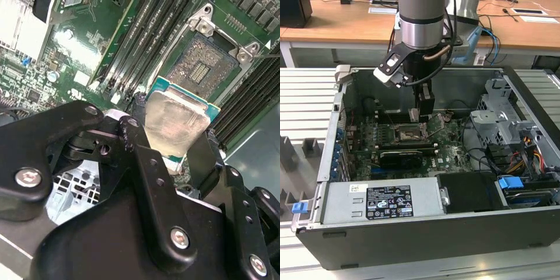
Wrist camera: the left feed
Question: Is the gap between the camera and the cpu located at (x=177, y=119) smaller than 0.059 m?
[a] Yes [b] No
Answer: [b] No

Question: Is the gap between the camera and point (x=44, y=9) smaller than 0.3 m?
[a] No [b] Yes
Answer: [b] Yes

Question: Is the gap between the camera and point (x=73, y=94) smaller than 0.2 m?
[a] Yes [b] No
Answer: [b] No

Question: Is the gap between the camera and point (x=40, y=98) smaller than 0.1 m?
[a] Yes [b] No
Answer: [b] No

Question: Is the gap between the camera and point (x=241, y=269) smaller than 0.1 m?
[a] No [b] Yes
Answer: [b] Yes

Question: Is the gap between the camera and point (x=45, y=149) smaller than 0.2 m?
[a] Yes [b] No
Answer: [a] Yes

